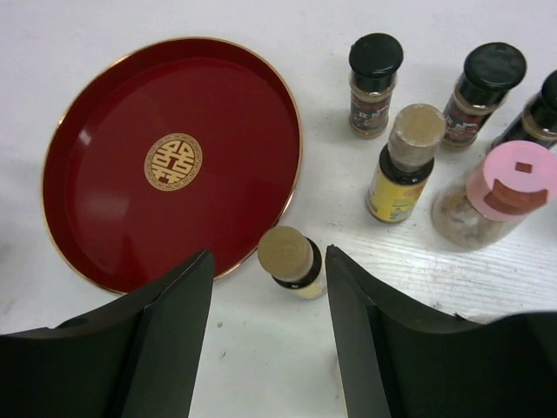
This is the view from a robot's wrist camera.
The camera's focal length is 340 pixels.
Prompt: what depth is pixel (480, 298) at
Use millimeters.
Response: I'd estimate 295 mm.

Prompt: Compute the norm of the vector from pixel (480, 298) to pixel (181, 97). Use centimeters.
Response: Roughly 38.0 cm.

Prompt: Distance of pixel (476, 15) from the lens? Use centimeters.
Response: Its depth is about 37.2 cm.

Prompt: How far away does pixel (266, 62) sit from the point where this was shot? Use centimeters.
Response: About 37.2 cm.

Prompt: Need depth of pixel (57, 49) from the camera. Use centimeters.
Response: The depth is 47.9 cm.

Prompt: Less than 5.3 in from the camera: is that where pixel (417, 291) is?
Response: no

